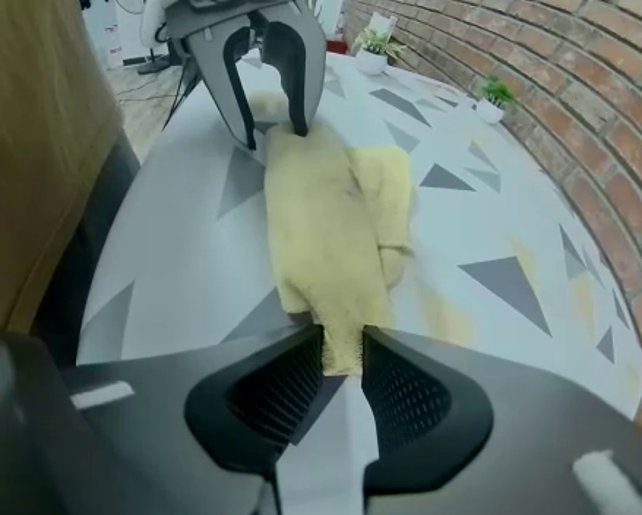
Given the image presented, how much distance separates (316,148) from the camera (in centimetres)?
14.9

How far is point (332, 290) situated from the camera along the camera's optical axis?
12.2cm

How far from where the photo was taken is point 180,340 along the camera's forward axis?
0.104 m

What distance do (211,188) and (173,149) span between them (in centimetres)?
6.7

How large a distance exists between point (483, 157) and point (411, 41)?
79.7 centimetres

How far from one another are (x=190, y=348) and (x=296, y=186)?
0.109m

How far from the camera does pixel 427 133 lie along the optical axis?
247 mm

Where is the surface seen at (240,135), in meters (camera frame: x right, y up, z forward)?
(-0.063, 0.090, 0.146)

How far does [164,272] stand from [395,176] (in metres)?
0.175

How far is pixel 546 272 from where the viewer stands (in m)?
0.162

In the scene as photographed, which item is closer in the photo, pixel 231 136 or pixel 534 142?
pixel 231 136

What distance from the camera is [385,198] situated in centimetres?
15.2

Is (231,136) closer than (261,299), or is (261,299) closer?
(261,299)

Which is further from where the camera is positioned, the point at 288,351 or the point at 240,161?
the point at 240,161

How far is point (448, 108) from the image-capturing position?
31.9 cm

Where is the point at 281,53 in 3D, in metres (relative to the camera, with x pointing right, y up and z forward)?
(-0.040, 0.176, 0.142)

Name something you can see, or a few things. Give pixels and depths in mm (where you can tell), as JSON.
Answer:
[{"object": "towel", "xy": [331, 221], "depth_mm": 126}, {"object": "brick wall", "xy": [609, 72]}]

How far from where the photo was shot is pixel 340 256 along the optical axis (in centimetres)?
12.2
